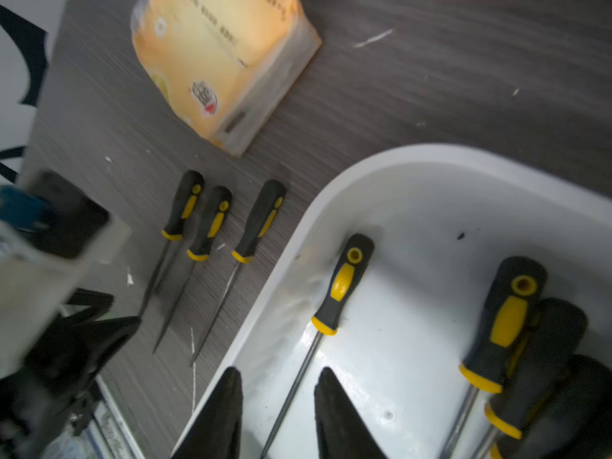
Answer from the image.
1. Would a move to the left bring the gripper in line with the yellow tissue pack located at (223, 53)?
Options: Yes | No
Yes
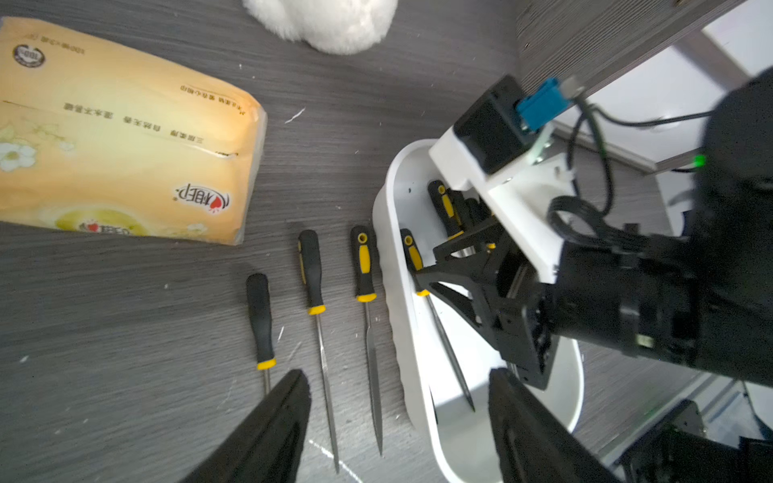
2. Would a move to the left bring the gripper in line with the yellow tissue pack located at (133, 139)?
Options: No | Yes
Yes
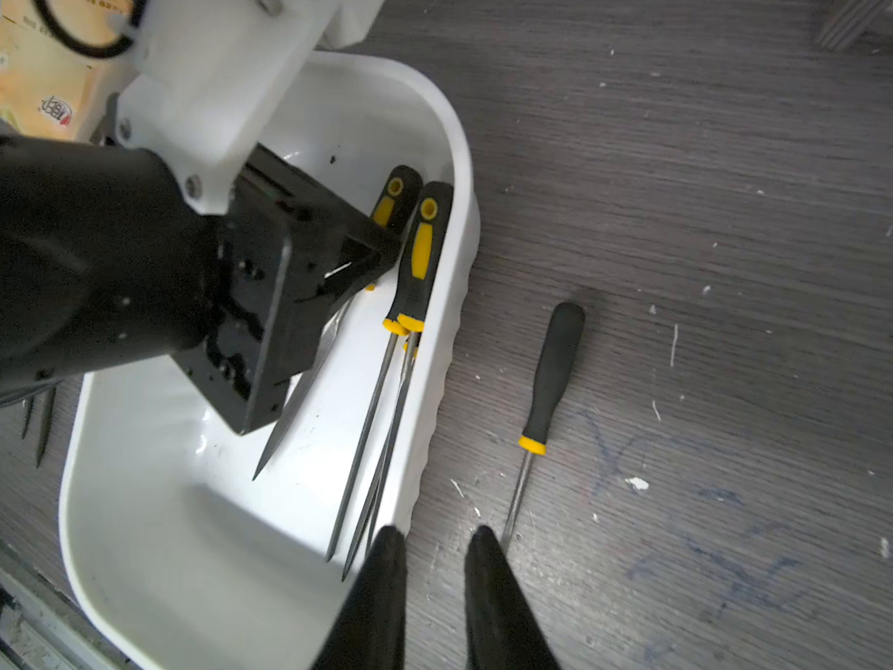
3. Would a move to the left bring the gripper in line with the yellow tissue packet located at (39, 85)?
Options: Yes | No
Yes
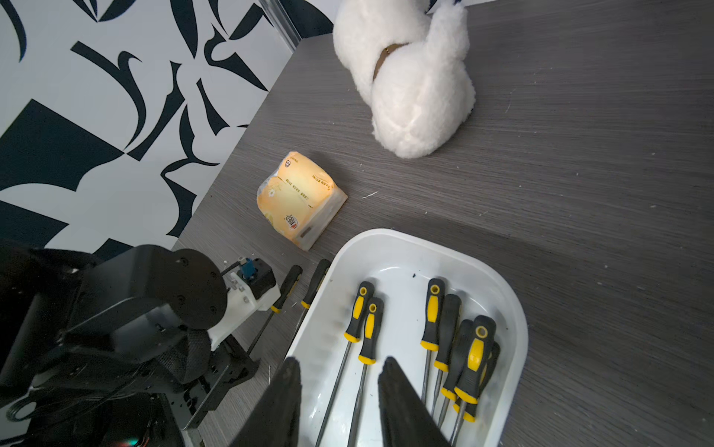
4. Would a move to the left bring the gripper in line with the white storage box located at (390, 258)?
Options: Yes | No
No
